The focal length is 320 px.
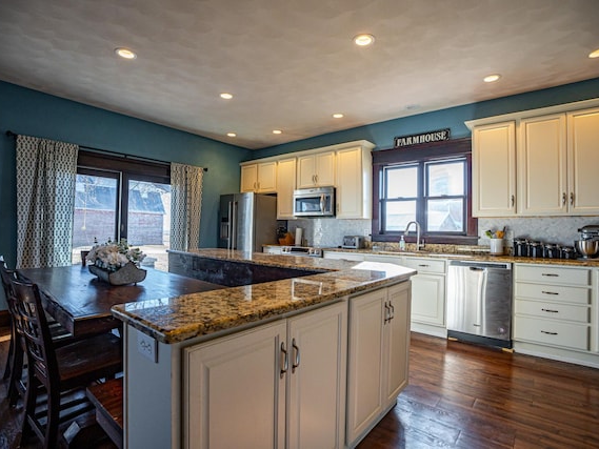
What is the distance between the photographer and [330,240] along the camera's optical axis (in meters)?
5.16

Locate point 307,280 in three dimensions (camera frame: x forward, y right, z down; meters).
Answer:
(1.66, 0.05, 0.29)

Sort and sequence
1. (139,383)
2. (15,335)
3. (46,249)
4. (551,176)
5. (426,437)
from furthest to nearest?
(46,249)
(551,176)
(15,335)
(426,437)
(139,383)

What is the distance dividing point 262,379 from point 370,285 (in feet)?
2.41

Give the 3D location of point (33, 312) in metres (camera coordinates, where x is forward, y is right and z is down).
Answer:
(1.56, -1.29, 0.43)

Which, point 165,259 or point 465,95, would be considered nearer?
point 465,95

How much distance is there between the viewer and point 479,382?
2433 millimetres

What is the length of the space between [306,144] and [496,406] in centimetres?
445

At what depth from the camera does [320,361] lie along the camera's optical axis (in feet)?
4.42

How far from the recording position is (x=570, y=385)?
240 cm

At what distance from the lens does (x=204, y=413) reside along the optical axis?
92cm

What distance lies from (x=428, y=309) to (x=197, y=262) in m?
2.54

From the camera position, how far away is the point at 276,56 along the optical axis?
285 cm

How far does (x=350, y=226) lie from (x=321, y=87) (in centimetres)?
216

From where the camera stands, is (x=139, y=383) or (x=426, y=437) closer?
(x=139, y=383)

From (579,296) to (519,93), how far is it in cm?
221

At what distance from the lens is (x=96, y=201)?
433 cm

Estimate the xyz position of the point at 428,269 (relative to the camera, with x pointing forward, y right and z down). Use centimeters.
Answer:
(352, 145, 51)

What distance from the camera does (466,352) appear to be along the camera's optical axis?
3032 millimetres

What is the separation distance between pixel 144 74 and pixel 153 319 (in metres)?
3.16

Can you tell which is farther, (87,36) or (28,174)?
(28,174)

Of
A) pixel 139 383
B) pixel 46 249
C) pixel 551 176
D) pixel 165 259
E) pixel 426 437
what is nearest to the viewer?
pixel 139 383

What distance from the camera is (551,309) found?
2875mm
